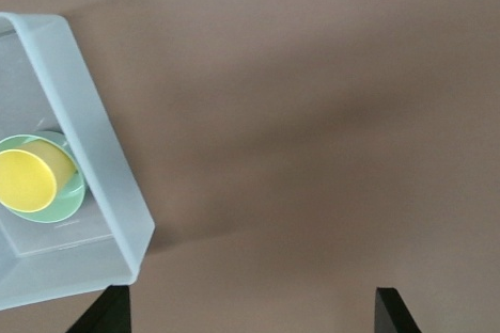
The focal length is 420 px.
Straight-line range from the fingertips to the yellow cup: 0.399 m.
